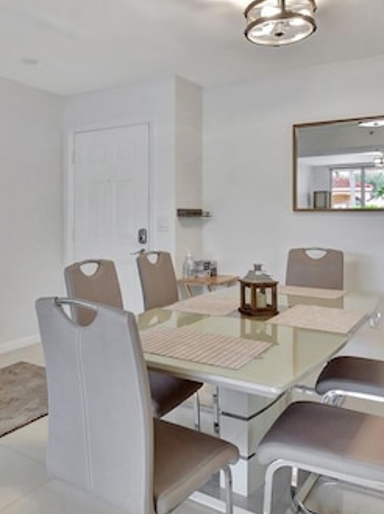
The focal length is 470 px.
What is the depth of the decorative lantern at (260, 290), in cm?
217.3
